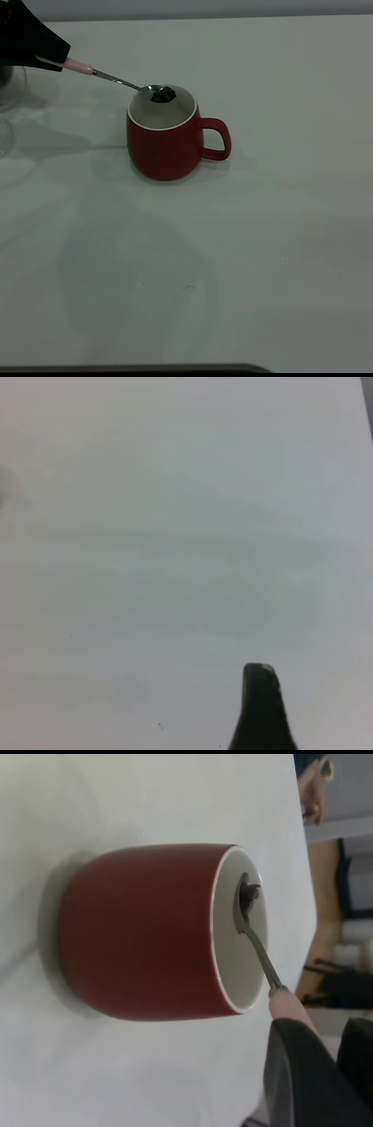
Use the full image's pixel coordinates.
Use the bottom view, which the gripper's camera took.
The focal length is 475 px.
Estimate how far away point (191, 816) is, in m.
0.408
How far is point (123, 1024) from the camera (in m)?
0.308
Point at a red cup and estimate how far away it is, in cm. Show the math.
Pixel: (141, 932)
Endpoints: (157, 846), (161, 1020)
Size in pixels = sqrt((161 - 157)**2 + (1020 - 846)**2) = 174 px
Actual size ~ 8.7 cm
Distance from the camera = focal length * actual size / size in pixels = 475 * 8.7 / 174 = 23.8 cm
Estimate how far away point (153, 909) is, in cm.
21.5
